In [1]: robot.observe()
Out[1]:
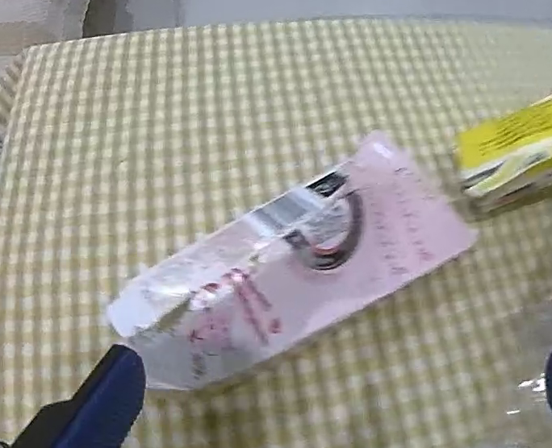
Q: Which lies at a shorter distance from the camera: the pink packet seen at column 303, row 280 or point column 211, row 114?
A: the pink packet seen at column 303, row 280
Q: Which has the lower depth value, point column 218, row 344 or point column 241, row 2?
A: point column 218, row 344
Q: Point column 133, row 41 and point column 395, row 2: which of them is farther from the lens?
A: point column 395, row 2
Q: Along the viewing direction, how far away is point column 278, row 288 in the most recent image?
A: ~17.7cm
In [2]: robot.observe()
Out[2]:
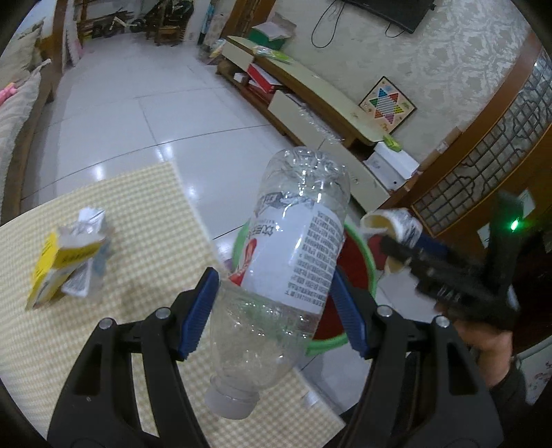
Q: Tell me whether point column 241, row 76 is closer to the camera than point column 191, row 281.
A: no
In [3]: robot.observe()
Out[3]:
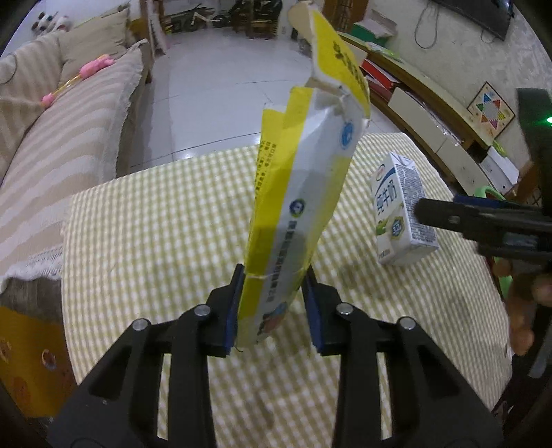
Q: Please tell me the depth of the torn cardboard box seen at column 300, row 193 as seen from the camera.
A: ~6.7cm
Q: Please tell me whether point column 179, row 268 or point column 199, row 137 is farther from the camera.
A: point column 199, row 137
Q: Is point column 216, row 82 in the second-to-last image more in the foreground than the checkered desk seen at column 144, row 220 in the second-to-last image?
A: no
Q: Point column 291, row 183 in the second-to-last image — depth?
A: ~11.2cm
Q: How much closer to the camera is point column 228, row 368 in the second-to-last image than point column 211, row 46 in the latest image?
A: 173.3cm
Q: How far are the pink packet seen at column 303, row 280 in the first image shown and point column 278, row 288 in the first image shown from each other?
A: ~1.1cm
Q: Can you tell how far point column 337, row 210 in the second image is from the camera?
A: ~11.1cm
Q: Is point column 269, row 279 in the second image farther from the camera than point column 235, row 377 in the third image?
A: no
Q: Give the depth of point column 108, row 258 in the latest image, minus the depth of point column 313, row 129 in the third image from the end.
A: -13.7cm
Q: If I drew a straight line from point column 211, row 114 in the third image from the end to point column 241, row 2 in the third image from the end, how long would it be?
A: ~88.6cm
